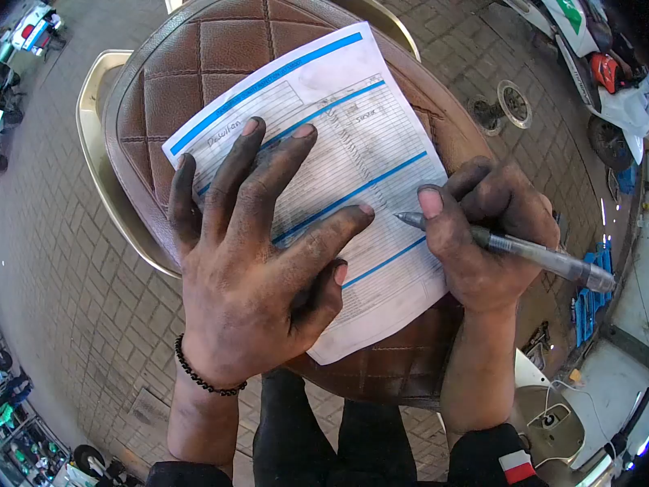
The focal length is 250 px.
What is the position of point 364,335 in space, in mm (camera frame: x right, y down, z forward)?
(32, 71, 186)

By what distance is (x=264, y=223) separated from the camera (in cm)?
12.2

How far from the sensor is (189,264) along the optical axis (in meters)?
0.136

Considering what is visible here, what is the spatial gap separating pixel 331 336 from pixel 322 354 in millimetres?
21

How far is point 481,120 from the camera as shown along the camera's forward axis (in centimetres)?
89.5

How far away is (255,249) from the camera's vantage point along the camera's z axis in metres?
0.124

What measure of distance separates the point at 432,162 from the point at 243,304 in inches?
5.59

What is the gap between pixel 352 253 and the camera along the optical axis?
6.29 inches

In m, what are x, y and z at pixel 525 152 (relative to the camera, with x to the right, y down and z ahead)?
(1.072, -0.495, 0.941)

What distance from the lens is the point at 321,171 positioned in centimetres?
14.4

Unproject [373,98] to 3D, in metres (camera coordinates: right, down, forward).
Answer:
(0.031, -0.090, 0.134)

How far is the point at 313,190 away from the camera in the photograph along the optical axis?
0.480 feet

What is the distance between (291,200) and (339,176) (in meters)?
0.032

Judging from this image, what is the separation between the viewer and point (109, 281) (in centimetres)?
96.8

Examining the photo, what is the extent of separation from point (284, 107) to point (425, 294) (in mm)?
165

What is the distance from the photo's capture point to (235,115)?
0.425 feet
